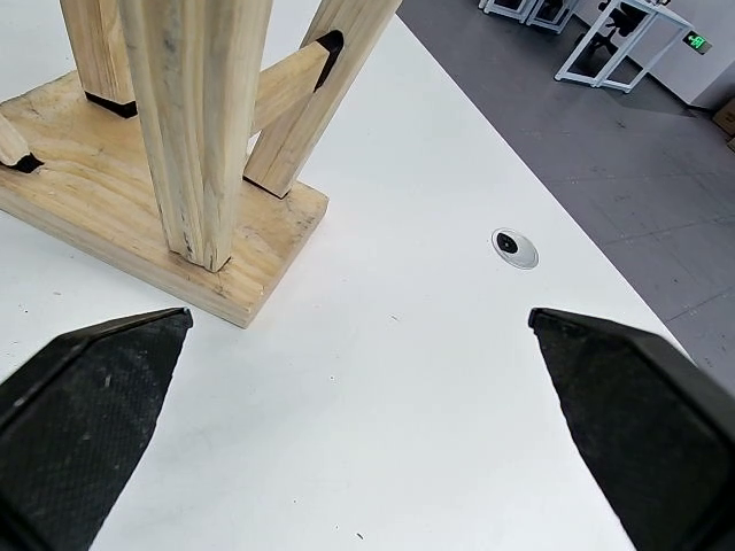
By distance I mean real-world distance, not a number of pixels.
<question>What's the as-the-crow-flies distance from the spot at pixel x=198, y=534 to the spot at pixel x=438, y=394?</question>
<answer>About 17.3 cm.</answer>
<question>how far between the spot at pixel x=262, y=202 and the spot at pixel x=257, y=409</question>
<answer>About 15.7 cm.</answer>
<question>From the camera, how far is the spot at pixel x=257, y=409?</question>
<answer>About 21.9 cm.</answer>
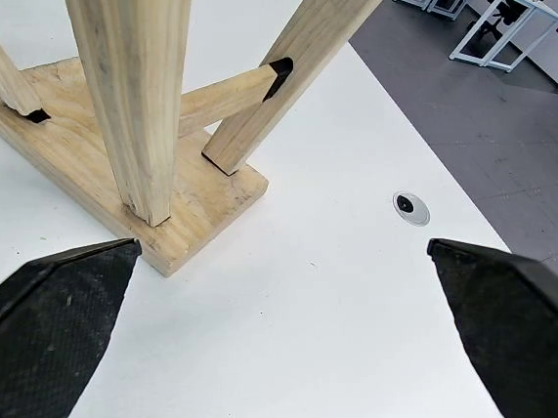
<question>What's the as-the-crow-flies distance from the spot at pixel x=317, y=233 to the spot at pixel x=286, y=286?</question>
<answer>About 7.8 cm.</answer>
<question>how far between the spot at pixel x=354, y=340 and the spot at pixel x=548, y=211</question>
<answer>About 255.3 cm.</answer>
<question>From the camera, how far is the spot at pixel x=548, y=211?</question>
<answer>About 204.8 cm.</answer>
